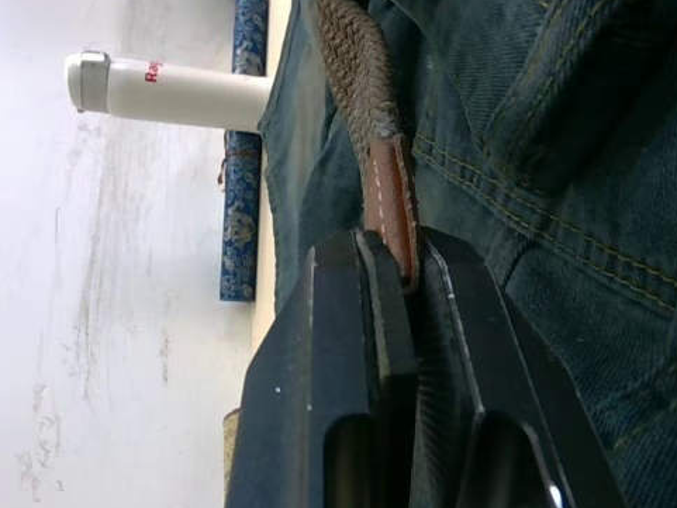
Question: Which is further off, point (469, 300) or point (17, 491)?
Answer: Point (17, 491).

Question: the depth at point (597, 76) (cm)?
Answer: 9.6 cm.

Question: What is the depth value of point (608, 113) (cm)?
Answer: 10.1 cm.

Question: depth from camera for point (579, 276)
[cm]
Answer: 11.4 cm.

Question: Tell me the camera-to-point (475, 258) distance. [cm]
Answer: 8.0 cm.

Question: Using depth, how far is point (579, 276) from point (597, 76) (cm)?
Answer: 4.0 cm.

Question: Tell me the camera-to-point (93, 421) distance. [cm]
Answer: 60.3 cm.

